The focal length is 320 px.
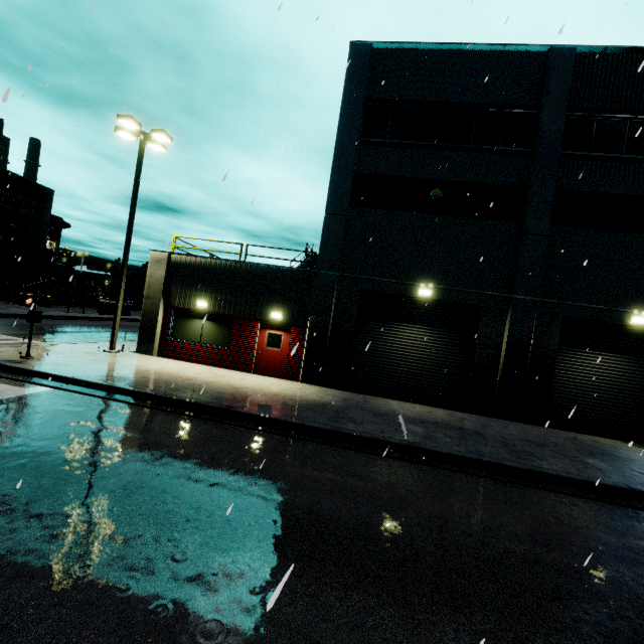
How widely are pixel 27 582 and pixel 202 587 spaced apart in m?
1.73

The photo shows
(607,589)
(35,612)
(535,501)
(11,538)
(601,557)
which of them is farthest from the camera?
(535,501)

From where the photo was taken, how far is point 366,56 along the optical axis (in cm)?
1383

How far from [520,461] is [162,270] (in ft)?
50.8

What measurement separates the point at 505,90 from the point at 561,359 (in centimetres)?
1123

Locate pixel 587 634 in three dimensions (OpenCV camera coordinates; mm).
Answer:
(3006, 3542, 3650)

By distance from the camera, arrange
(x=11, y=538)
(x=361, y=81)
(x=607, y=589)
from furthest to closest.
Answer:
1. (x=361, y=81)
2. (x=607, y=589)
3. (x=11, y=538)

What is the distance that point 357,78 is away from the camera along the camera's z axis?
13.9 meters

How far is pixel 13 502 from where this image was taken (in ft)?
14.4

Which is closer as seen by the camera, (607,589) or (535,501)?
(607,589)

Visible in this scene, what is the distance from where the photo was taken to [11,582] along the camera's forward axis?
325cm

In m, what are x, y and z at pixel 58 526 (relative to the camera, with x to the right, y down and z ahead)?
(-3.33, 2.59, 4.07)

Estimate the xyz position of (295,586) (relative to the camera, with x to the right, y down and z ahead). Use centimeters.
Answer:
(-31, 304, 371)

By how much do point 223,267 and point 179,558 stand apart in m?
12.5

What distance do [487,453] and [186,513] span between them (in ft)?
24.3

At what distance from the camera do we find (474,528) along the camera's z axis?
17.7ft

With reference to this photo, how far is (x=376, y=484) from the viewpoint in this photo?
21.1 ft

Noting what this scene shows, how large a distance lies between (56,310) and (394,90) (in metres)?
39.3

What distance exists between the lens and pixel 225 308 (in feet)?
48.5

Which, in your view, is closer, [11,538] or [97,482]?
[11,538]

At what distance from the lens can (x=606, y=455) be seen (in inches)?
391

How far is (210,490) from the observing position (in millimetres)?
5363

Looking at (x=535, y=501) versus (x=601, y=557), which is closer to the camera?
(x=601, y=557)
